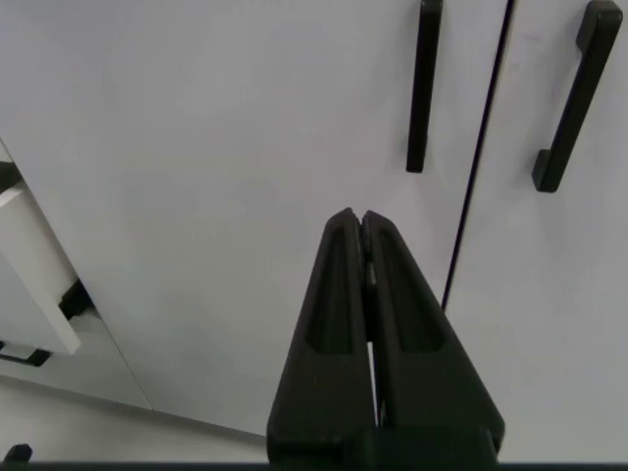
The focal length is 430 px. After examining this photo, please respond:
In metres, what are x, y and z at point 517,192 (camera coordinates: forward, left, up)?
(0.304, -0.147, 0.031)

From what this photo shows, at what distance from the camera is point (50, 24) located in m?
0.281

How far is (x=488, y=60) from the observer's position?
245 millimetres

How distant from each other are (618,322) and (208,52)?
0.390m

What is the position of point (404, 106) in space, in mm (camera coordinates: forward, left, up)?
(273, -58, 83)

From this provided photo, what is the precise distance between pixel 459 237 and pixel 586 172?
0.101 m

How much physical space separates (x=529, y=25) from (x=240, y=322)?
37.8 cm

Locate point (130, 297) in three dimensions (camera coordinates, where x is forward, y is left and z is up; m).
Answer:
(0.487, 0.206, -0.070)

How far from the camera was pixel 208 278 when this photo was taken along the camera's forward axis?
0.432m

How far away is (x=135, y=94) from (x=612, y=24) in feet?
0.936

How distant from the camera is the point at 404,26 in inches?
9.46

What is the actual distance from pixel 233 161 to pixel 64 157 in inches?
5.86

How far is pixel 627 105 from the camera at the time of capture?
0.799 feet

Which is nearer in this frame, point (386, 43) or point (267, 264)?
point (386, 43)

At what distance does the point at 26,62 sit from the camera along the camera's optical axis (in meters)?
0.305

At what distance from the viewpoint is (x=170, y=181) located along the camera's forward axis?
13.93 inches

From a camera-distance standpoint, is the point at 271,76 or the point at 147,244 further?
the point at 147,244

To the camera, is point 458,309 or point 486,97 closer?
point 486,97

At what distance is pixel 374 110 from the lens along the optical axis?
10.96 inches

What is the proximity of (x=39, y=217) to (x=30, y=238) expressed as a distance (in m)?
0.023

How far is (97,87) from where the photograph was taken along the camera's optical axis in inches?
12.03
